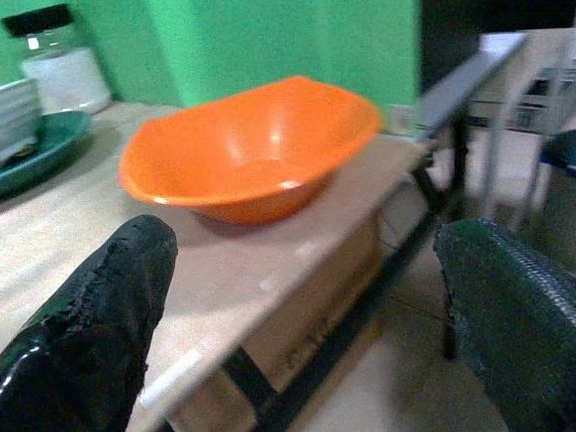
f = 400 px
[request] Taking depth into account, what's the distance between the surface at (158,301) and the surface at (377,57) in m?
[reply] Roughly 0.293 m
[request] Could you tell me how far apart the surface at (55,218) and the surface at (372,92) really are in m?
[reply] Roughly 0.294 m
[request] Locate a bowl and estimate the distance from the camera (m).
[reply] (250,148), 0.350 m
